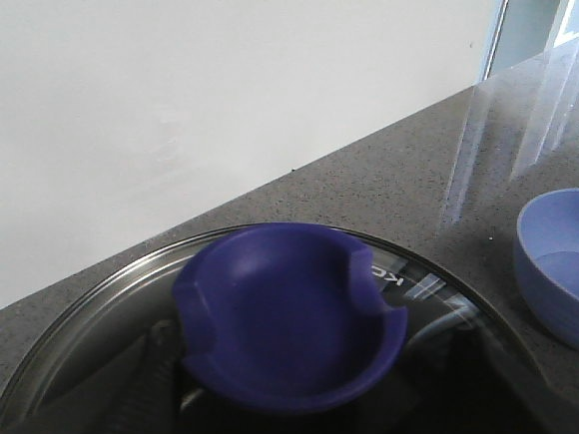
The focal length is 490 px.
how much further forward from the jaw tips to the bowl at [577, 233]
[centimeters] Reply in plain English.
Along the tool axis, the bowl at [577, 233] sits beyond the tool tip by 27.0 centimeters.
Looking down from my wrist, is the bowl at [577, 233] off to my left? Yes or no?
No.
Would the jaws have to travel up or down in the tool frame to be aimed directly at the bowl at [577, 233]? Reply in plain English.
To aim directly at the bowl at [577, 233], the end effector must shift, in its own frame, down.
